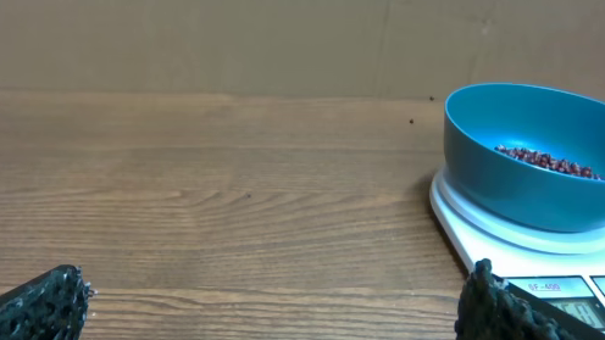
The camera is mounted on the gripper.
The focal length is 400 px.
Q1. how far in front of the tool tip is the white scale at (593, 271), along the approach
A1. 15.4 cm

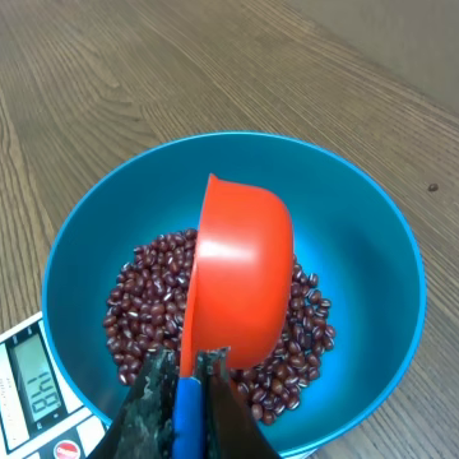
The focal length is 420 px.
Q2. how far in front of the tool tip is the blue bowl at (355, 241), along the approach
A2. 12.5 cm

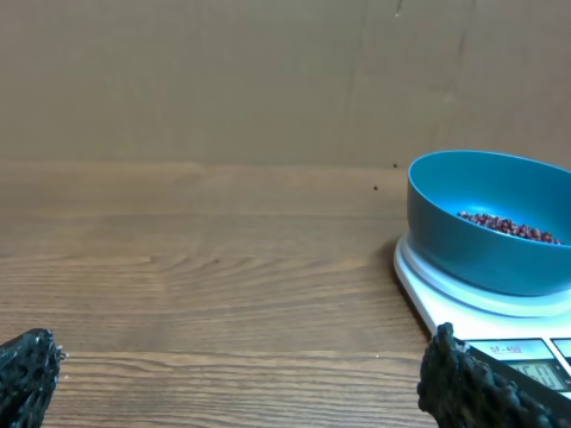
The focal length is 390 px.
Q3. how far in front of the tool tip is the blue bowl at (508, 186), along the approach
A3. 29.3 cm

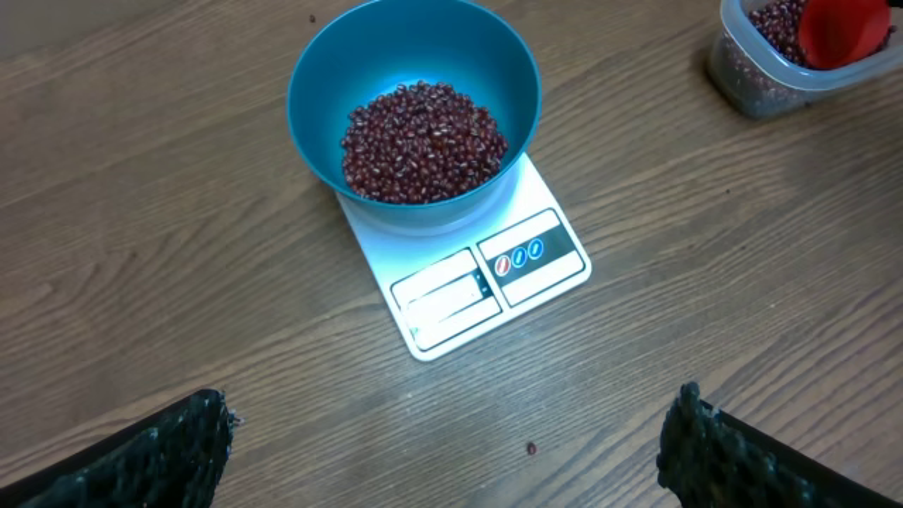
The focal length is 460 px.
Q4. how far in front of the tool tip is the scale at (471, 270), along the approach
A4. 23.7 cm

